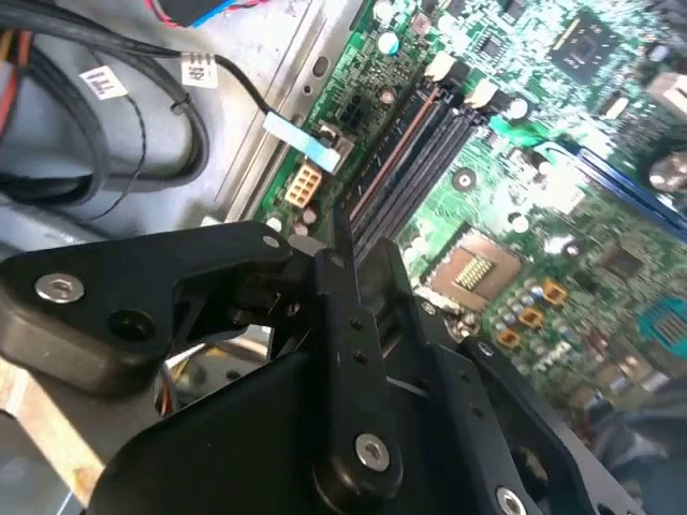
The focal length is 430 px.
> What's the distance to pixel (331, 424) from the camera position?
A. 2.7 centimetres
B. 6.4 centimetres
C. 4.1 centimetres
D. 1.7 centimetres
B
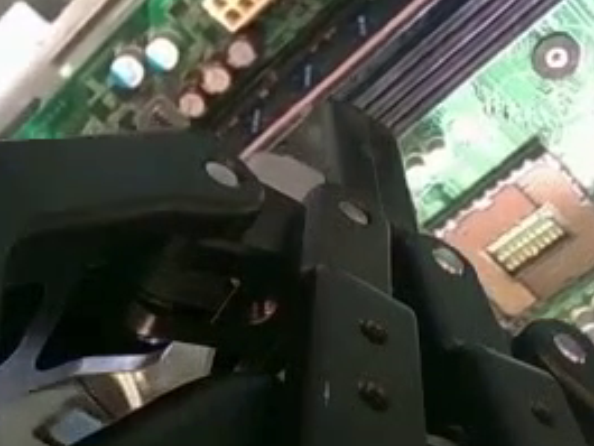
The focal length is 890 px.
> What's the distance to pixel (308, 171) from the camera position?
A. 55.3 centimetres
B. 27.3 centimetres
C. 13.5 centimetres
C
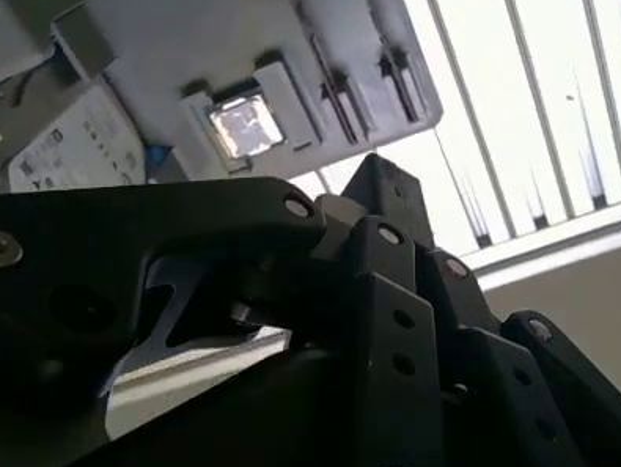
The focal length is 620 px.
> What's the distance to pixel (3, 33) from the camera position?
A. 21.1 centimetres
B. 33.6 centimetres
A
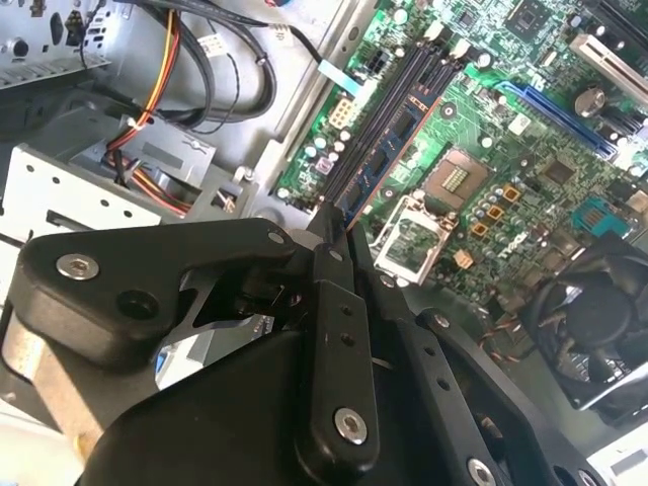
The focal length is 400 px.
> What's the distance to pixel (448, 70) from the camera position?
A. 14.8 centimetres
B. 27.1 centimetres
B
